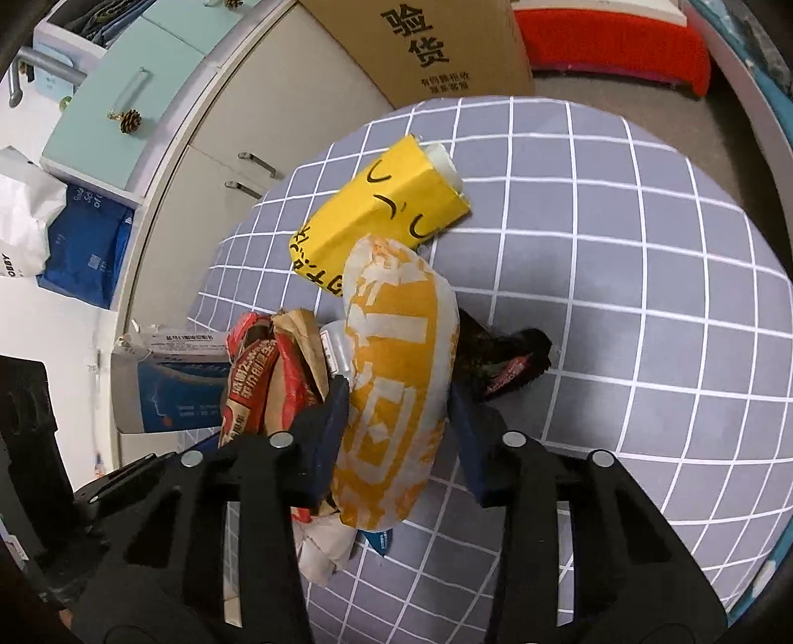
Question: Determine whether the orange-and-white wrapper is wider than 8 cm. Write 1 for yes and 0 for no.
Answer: 0

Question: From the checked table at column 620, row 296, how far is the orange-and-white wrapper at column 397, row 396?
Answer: Approximately 11.1 cm.

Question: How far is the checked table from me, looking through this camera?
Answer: Approximately 11.6 cm.

